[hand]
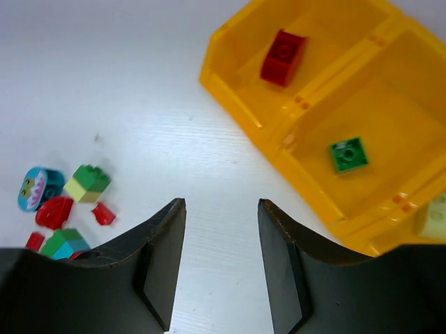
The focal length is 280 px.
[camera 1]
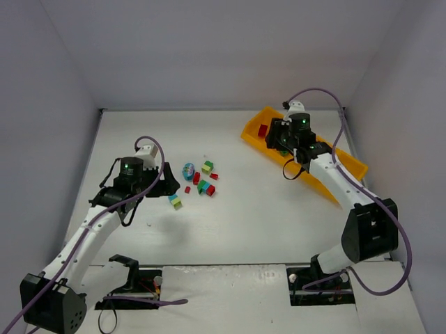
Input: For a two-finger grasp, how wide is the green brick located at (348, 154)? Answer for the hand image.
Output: approximately 3.4 centimetres
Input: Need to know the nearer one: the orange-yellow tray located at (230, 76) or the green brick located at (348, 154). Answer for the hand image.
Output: the green brick
